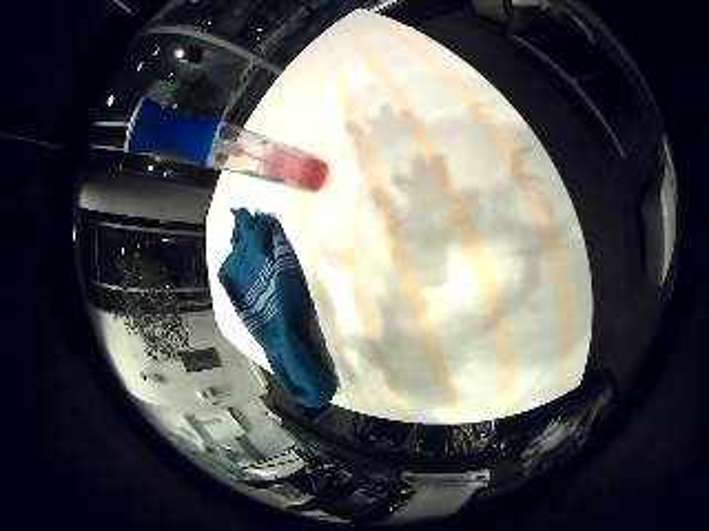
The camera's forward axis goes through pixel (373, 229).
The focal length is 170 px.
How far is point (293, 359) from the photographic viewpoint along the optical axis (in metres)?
0.16

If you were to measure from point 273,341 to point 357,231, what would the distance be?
0.785 ft

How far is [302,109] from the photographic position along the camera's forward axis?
0.30 m

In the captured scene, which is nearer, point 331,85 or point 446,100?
point 446,100

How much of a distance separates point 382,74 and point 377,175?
0.17 m

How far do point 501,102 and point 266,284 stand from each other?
41.6 centimetres

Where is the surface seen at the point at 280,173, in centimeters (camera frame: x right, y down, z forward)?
(-11.0, -5.2, 16.8)

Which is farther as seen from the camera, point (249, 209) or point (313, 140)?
point (249, 209)

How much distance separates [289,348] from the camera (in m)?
0.16

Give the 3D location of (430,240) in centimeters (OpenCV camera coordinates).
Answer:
(4.9, 1.9, 15.0)

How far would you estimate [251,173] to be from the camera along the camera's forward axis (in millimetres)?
153

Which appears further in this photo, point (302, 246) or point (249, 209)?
point (249, 209)

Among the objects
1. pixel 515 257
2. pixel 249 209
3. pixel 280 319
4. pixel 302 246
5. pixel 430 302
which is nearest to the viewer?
pixel 515 257

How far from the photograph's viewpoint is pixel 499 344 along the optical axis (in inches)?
4.14

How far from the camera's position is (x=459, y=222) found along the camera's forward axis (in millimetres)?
139

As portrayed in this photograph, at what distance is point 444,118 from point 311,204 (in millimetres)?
207

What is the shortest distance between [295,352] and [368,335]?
102mm

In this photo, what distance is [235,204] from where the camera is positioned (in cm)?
46.0

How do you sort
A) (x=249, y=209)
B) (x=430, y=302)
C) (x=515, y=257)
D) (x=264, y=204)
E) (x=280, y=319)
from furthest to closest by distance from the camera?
(x=249, y=209) → (x=264, y=204) → (x=280, y=319) → (x=430, y=302) → (x=515, y=257)

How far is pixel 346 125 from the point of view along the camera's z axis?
0.22 metres

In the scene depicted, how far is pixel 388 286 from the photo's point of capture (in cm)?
16.5

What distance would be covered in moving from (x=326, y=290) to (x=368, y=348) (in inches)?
3.58

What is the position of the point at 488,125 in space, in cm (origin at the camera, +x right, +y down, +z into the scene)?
(10.7, -9.2, 13.0)
